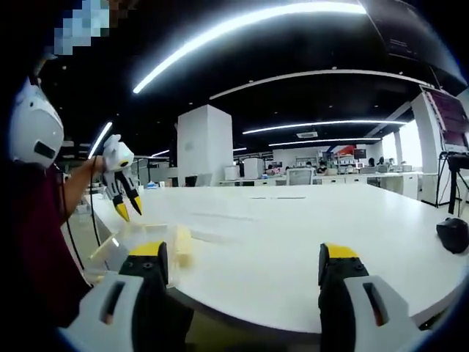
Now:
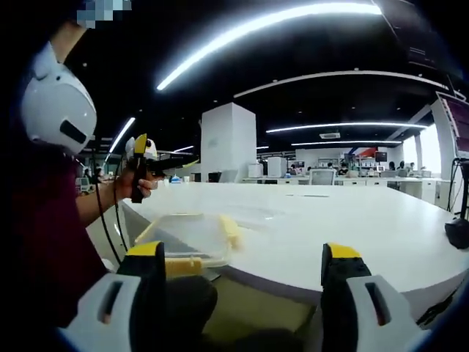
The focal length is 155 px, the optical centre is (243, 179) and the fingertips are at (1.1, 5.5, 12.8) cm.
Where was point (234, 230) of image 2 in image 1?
[185, 246]
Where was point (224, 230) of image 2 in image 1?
[174, 246]
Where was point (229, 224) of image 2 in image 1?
[181, 239]
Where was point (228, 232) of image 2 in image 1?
[177, 249]
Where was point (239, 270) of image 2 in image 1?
[185, 295]
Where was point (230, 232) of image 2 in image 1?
[179, 249]
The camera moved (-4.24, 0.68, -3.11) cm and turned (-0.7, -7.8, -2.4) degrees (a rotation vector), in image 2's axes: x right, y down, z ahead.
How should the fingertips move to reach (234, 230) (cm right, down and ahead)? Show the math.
Same point in image 1: (185, 246)
Lens distortion: too large to triangulate
Estimated depth ≈ 23.1 cm
Right of the camera ≈ -1.5 cm
Down from the camera ≈ 8.0 cm
Offset = (right, down, depth) - fingertips = (-1.5, 8.0, 23.1) - (1.1, 5.5, 12.8) = (-2.6, 2.5, 10.3) cm
Between the fingers? no
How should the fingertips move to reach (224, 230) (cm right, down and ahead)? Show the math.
Same point in image 1: (174, 246)
Lens distortion: too large to triangulate
Estimated depth ≈ 23.6 cm
Right of the camera ≈ -3.0 cm
Down from the camera ≈ 8.2 cm
Offset = (right, down, depth) - fingertips = (-3.0, 8.2, 23.6) - (1.1, 5.5, 12.8) = (-4.1, 2.7, 10.8) cm
Between the fingers? no
